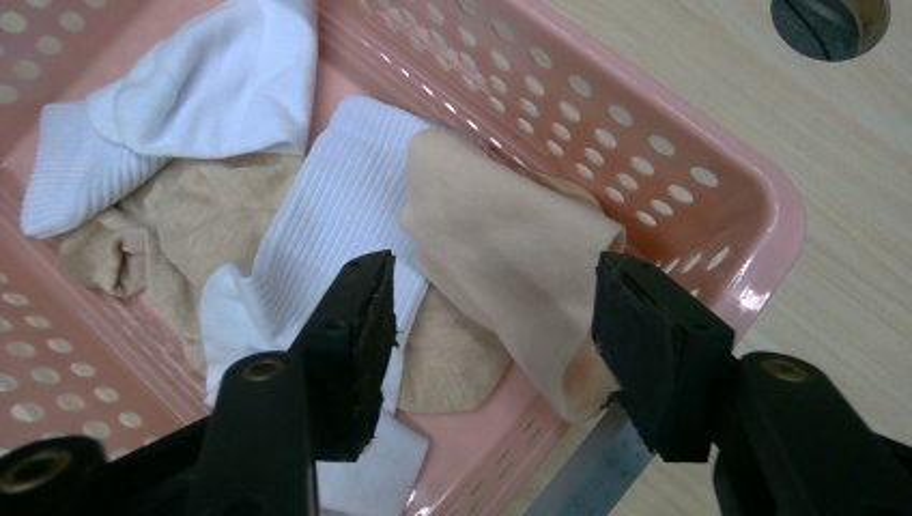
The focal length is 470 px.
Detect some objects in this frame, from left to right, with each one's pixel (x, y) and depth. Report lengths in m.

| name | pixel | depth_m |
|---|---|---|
| beige sock | [190, 220] | 0.195 |
| white sock | [239, 76] | 0.209 |
| white sock | [345, 203] | 0.194 |
| beige sock | [517, 254] | 0.141 |
| pink plastic basket | [693, 201] | 0.147 |

